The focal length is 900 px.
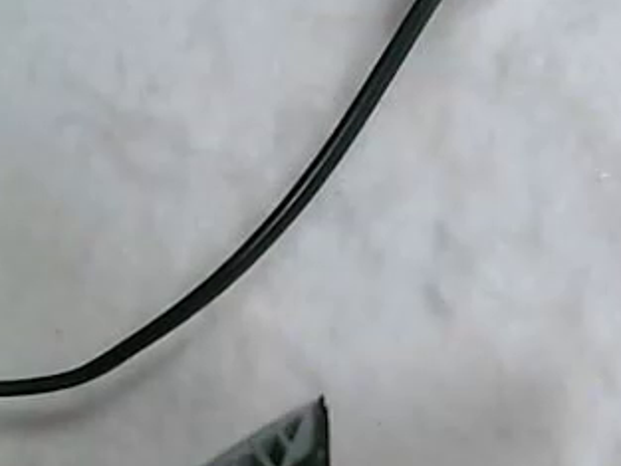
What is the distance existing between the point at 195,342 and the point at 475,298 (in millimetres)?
51

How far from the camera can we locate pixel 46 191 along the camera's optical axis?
0.180 meters

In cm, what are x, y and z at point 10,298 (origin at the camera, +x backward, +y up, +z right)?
(-17.6, -1.3, -5.7)

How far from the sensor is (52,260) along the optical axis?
0.176m

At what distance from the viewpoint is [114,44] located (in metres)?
0.186

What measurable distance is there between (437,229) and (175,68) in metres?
0.063

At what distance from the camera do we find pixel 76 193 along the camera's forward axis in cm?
17.9

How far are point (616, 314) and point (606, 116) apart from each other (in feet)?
0.116

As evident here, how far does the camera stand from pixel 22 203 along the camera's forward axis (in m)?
0.181

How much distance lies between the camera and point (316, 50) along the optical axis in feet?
0.572

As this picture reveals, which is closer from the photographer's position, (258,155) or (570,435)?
(570,435)

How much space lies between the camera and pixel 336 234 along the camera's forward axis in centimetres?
16.3

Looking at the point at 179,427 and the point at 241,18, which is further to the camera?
the point at 241,18

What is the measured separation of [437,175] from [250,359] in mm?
47

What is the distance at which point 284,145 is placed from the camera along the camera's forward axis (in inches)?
6.71

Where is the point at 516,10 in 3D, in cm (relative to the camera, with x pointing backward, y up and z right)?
(-16.6, 4.1, 3.8)

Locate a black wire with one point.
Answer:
(270,227)
